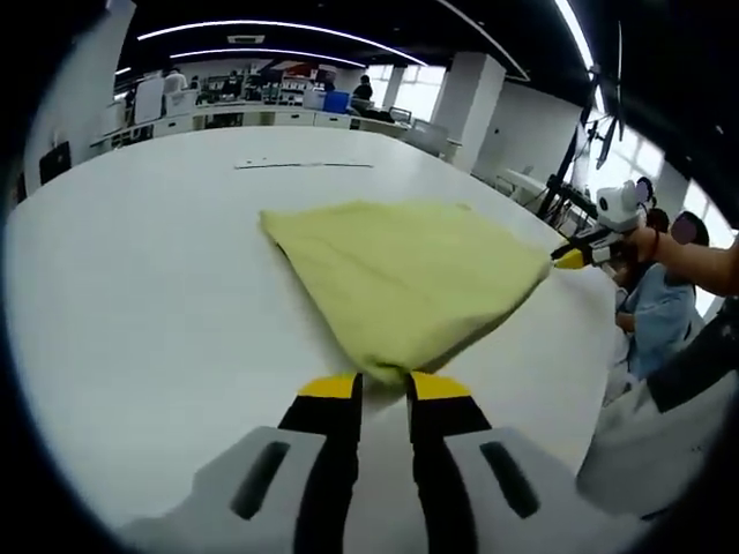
### If you stretched a string from the garment at [398, 277] straight to the thin dark strip at [303, 165], how long would it be?
The garment at [398, 277] and the thin dark strip at [303, 165] are 33.2 centimetres apart.

### what is distance of the garment at [398, 277] to the camera
The garment at [398, 277] is at a depth of 21.1 centimetres.

### Does the thin dark strip at [303, 165] fall at a range of less than 20 centimetres from the camera?
nope

### Along the viewing direction, how far away is point [509, 85]?
The z-distance from the camera to point [509, 85] is 368.5 centimetres.

### What's the depth to point [281, 247]?
Point [281, 247] sits 20.5 centimetres from the camera.

